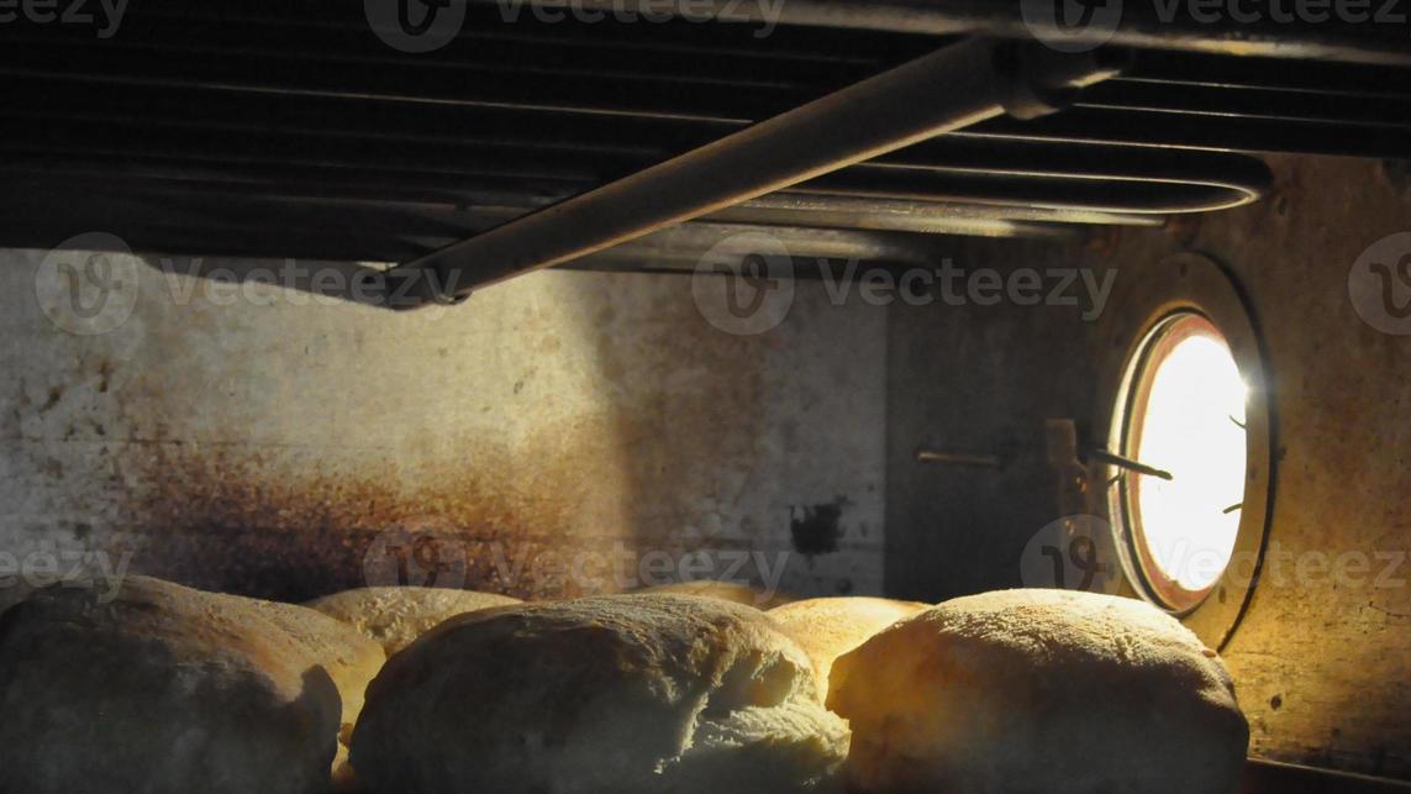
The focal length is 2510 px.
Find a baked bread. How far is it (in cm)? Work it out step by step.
Location: (599, 713)
Opposite edges: (362, 720), (836, 716)
Apparent size = √((836 − 362)² + (720 − 716)²) = 474 px
Real size ≈ 18.6 cm
Depth = focal length × real size / apparent size = 2510 × 18.6 / 474 = 98.5 cm
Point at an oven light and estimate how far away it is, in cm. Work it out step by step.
Location: (1190, 458)
Opposite edges: (1175, 611), (1190, 313)
Apparent size = √((1190 − 1175)² + (611 − 313)²) = 298 px
Real size ≈ 16.2 cm
Depth = focal length × real size / apparent size = 2510 × 16.2 / 298 = 136.4 cm
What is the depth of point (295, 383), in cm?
148.9
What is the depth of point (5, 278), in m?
1.434
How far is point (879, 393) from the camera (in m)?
1.638
